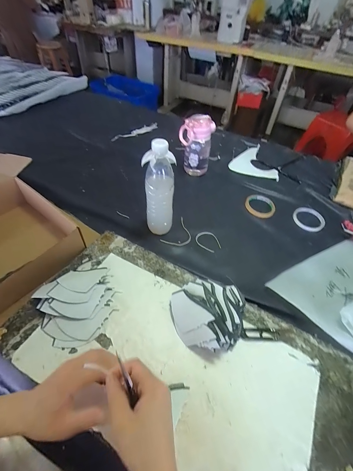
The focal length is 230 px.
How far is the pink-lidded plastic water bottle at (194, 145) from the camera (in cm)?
72.3
